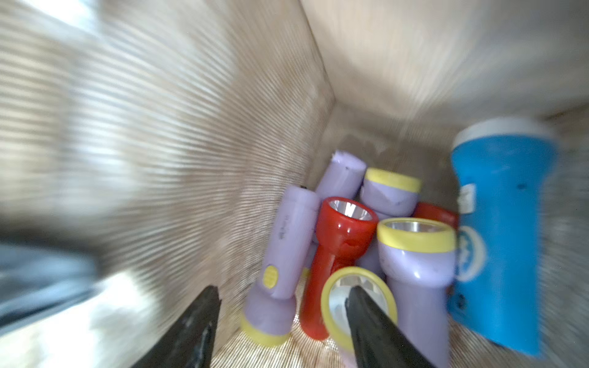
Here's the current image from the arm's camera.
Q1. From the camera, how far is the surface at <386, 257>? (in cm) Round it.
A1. The depth is 13 cm.

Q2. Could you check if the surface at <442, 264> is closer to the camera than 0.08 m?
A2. no

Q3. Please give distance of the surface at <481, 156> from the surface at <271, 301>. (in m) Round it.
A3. The distance is about 0.17 m.

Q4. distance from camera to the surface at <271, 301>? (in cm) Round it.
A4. The depth is 16 cm.

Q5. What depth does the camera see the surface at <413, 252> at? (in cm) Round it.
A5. Close to 12 cm.

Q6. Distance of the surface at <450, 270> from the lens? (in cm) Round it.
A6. The depth is 12 cm.

